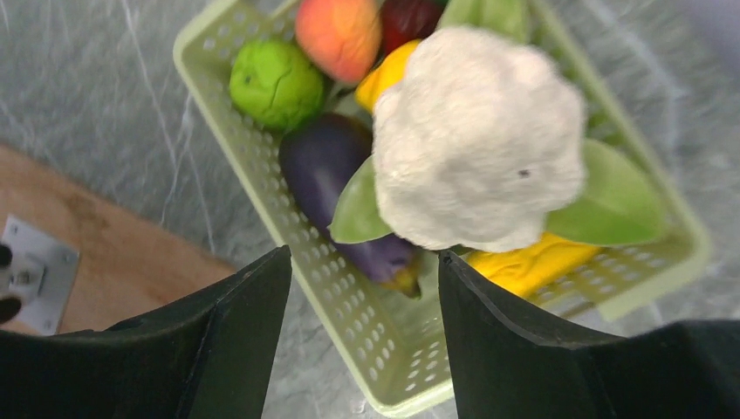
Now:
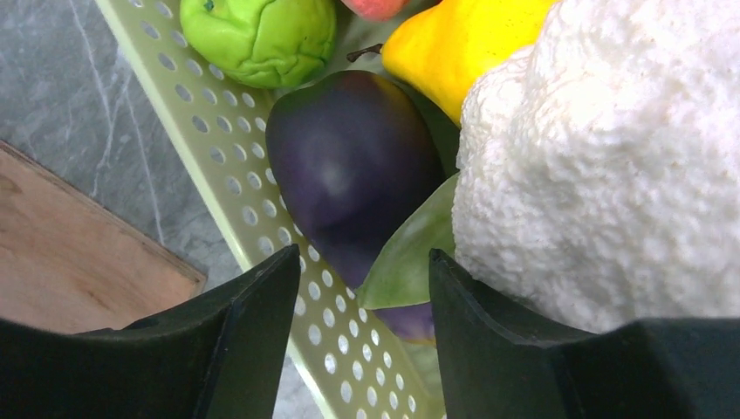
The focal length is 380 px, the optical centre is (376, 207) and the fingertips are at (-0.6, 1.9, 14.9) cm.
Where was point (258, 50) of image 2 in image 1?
[276, 103]
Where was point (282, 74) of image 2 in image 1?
[289, 118]
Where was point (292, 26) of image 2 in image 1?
[295, 89]
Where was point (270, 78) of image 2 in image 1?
[281, 121]
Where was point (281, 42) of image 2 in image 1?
[289, 98]
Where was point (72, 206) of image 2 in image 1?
[147, 232]
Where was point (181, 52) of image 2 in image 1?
[233, 109]
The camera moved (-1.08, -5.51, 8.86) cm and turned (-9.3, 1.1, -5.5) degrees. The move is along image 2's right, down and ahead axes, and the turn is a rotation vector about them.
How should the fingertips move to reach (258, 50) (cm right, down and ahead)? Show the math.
Same point in image 1: (276, 103)
Lens distortion: small
Without the rotation = (276, 103) rotated by (9.3, -1.1, 5.5) degrees = (276, 22)
Shift in y = 22 − 50 = -28 px
Pixels from centre = 22 − 207 = -185 px
Depth = (focal length × move down − pixels from centre × move ahead) ÷ shift = (380 × (-5.51) − (-185) × 8.86) ÷ (-28) = (-2093.8 − (-1639.1)) ÷ (-28) = -454.7 ÷ (-28) = 16.2 cm
Right of the camera = (x − centre x) × depth ÷ focal length = (258 − 376) × 16.2 ÷ 380 = -5.0 cm
Down from the camera = (y − centre y) × depth ÷ focal length = (50 − 207) × 16.2 ÷ 380 = -6.7 cm
Offset = (right, down, depth) − fingertips = (-5.0, -6.7, 16.2) − (-0.6, 1.9, 14.9) = (-4.4, -8.6, 1.3) cm
Would the fingertips close on that exact spot? no
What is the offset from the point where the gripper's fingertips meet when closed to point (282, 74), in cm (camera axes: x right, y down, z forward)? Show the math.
Same point in image 1: (289, 118)
Lens distortion: small
Without the rotation = (289, 118) rotated by (9.3, -1.1, 5.5) degrees = (289, 40)
Shift in y = 40 − 74 = -34 px
Pixels from centre = 40 − 207 = -167 px
Depth = (focal length × move down − pixels from centre × move ahead) ÷ shift = (380 × (-5.51) − (-167) × 8.86) ÷ (-34) = (-2093.8 − (-1479.62)) ÷ (-34) = -614.18 ÷ (-34) = 18.1 cm
Right of the camera = (x − centre x) × depth ÷ focal length = (282 − 376) × 18.1 ÷ 380 = -4.5 cm
Down from the camera = (y − centre y) × depth ÷ focal length = (74 − 207) × 18.1 ÷ 380 = -6.3 cm
Offset = (right, down, depth) − fingertips = (-4.5, -6.3, 18.1) − (-0.6, 1.9, 14.9) = (-3.9, -8.2, 3.2) cm
Would the fingertips close on that exact spot? no
